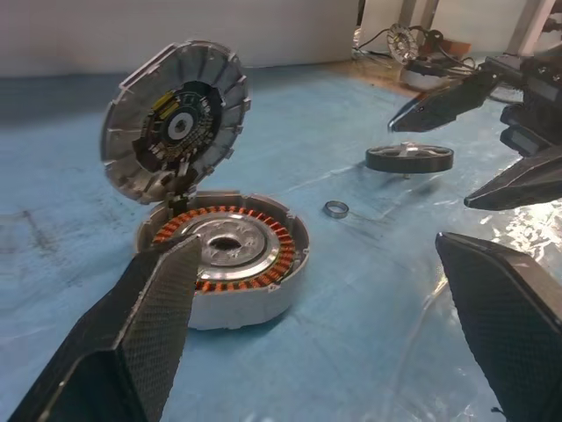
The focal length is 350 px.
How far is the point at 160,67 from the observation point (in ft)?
0.493

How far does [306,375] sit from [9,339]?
0.443 feet

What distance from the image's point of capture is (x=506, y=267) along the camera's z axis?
7.1 cm

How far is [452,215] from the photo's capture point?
29.3 cm

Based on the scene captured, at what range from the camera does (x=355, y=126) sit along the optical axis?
1.533 feet

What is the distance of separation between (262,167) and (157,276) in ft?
0.854

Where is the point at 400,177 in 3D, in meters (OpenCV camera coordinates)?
(0.119, -0.035, 0.345)

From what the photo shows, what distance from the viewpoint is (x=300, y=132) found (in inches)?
16.68

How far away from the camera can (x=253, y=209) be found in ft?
0.717

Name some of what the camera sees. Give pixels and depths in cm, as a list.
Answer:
- flat disc (408, 158): 31.3 cm

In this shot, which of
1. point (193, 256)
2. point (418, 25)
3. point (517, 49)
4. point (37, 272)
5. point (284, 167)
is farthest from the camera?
point (418, 25)

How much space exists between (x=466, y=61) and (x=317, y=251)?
36.21 inches

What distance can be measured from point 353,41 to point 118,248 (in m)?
0.850

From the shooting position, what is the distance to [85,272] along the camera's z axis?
19.2cm

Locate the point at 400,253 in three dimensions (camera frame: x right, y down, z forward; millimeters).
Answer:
(83, 29, 241)

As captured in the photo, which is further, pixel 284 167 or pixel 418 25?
pixel 418 25

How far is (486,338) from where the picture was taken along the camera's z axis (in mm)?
74

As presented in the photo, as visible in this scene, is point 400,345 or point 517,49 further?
point 517,49
